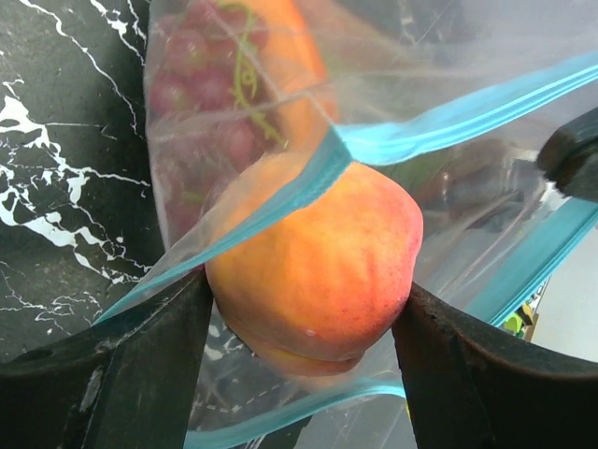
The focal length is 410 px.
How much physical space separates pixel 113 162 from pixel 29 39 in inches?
3.25

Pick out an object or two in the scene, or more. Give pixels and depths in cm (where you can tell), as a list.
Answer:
- zip-top bag [494,187]
- peach [317,253]: 10.7 cm
- blue-teal zipper [476,103]

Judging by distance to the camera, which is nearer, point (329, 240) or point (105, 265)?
point (329, 240)

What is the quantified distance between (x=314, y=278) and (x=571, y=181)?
7.0 cm

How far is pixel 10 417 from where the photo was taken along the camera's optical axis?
5.3 cm

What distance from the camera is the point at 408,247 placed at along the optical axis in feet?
0.377

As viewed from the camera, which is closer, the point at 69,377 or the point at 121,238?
the point at 69,377

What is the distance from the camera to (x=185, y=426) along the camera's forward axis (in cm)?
11.7

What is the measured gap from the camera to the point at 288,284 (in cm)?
10.9

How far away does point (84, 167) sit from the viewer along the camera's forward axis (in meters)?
0.263

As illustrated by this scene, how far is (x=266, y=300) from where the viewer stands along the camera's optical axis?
4.39 inches

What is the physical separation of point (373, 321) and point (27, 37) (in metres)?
0.257

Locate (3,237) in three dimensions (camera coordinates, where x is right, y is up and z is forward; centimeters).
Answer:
(-17.5, -0.7, 23.8)

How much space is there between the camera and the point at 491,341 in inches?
3.16

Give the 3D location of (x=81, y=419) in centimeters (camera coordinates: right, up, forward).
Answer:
(-3.5, -3.1, 6.4)

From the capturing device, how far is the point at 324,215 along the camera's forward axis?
0.109 meters

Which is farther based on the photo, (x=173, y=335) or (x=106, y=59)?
(x=106, y=59)

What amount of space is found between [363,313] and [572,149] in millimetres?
67
